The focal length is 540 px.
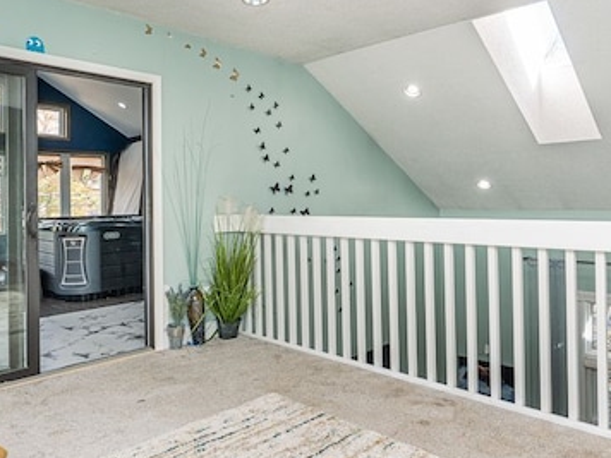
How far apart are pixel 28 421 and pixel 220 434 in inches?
38.1

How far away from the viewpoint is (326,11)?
3482 mm

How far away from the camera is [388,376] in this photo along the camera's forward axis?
10.2 feet

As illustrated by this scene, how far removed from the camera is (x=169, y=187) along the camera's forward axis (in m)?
3.85

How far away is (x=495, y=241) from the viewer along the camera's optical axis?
2.62m

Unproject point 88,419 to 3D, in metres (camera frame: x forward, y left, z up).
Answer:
(2.63, 1.02, -0.90)

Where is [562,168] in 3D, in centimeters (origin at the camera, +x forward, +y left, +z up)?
(488, -236, 55)

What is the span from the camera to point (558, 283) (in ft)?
20.1

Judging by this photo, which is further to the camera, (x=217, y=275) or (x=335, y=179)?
(x=335, y=179)

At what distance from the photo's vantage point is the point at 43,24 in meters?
3.25

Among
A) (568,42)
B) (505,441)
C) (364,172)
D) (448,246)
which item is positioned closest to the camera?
(505,441)

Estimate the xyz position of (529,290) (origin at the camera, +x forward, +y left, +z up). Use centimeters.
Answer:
(641, -268, -73)

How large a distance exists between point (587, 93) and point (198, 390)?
342cm

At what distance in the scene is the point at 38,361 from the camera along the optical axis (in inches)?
131

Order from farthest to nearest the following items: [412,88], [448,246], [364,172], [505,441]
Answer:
[364,172], [412,88], [448,246], [505,441]

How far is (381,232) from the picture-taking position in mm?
3176

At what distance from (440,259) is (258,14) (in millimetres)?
3505

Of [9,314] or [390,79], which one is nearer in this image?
[9,314]

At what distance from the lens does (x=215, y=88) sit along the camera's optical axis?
4118mm

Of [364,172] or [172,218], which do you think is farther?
[364,172]

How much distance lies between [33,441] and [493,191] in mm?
4719

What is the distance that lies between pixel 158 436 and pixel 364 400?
3.28 ft

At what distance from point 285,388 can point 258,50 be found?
106 inches
